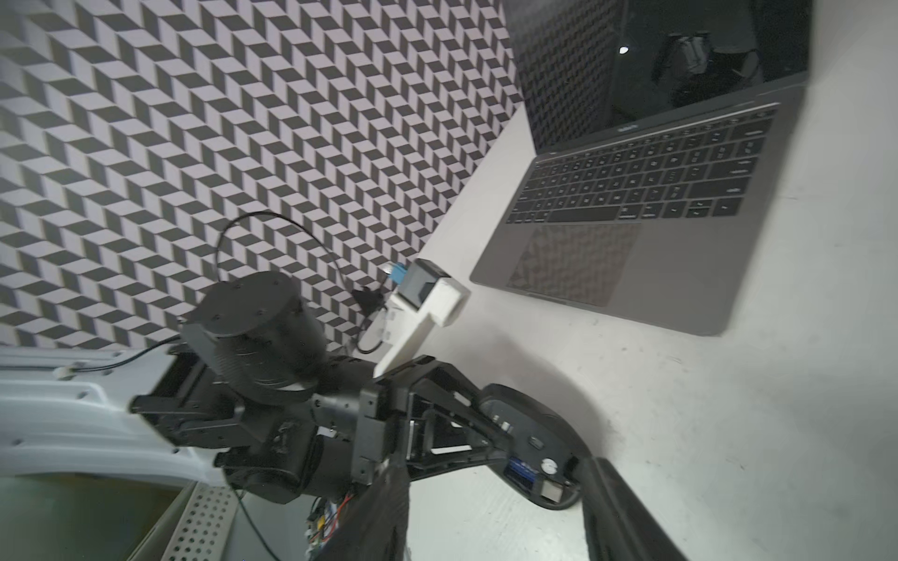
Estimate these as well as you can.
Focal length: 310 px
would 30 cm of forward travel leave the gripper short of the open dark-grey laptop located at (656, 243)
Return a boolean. false
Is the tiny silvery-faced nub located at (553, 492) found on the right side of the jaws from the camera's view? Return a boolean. true
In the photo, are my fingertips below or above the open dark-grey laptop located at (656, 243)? below
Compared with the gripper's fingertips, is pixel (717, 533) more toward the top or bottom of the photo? bottom
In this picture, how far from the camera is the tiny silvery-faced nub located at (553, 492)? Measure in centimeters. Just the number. 20.9
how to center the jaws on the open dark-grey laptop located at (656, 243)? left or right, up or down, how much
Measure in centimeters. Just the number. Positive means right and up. 15.6, 0.5
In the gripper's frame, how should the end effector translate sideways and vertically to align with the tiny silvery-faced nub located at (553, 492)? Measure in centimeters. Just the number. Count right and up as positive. 6.0, -11.9
